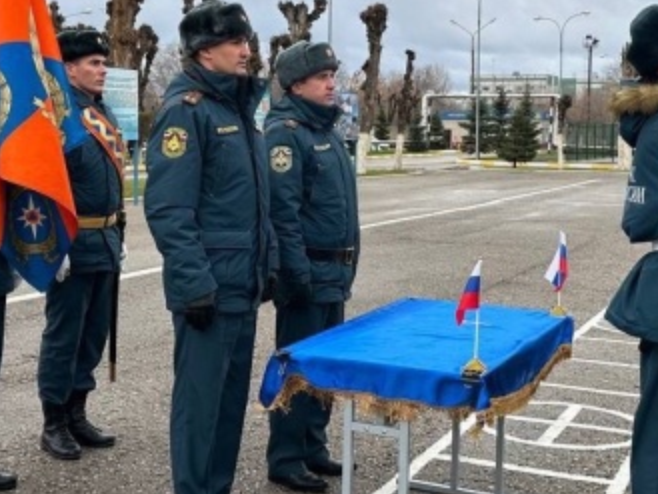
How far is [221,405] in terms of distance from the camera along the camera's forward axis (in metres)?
4.54

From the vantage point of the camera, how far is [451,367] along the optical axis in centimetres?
376

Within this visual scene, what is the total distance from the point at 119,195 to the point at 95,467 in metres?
1.51

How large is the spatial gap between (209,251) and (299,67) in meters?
1.11

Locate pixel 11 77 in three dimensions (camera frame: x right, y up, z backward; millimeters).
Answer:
(-1382, 740, -4582)

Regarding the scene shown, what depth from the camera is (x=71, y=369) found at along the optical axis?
18.4 ft

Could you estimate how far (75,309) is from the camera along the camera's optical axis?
5.68 meters

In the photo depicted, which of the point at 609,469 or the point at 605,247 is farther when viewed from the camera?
the point at 605,247

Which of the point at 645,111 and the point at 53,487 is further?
the point at 53,487

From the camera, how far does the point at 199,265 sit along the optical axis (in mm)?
4300

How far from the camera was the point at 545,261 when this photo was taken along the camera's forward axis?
48.6 ft

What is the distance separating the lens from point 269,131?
5031 mm

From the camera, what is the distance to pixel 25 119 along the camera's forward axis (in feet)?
15.3

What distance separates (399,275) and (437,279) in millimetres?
578

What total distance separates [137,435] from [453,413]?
9.12 feet

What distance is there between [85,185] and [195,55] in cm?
151

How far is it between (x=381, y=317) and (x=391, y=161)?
5562 centimetres

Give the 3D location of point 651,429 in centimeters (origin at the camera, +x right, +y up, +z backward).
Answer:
(119, -67, -401)

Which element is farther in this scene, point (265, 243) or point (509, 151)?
point (509, 151)

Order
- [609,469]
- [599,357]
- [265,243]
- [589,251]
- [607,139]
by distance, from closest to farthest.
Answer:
[265,243], [609,469], [599,357], [589,251], [607,139]

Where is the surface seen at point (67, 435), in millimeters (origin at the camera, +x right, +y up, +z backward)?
(-1376, -981, -5659)

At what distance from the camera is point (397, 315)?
16.1 feet

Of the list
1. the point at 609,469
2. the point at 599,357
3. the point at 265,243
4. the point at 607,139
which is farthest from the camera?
the point at 607,139
